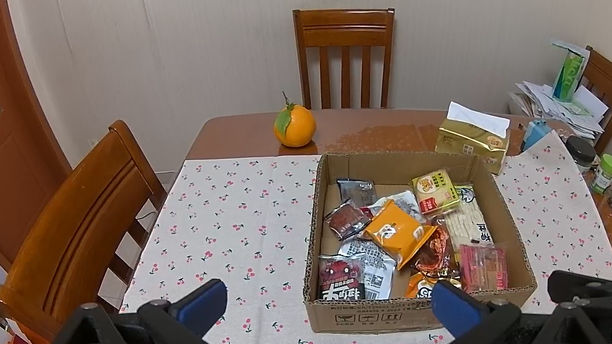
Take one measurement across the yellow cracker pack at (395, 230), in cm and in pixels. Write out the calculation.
True size ≈ 6.7 cm
Opposite edges: (376, 214), (418, 249)
Apparent size = √((418 − 376)² + (249 − 214)²) = 55 px
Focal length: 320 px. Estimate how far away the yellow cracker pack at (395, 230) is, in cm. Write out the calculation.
Distance from the camera = focal length × true size ÷ apparent size = 320 × 6.7 ÷ 55 = 39.0 cm
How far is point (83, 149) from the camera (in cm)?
150.3
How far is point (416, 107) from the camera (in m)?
1.371
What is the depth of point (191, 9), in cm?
103.1
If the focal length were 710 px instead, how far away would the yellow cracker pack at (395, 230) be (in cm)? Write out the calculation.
Distance from the camera = focal length × true size ÷ apparent size = 710 × 6.7 ÷ 55 = 86.5 cm
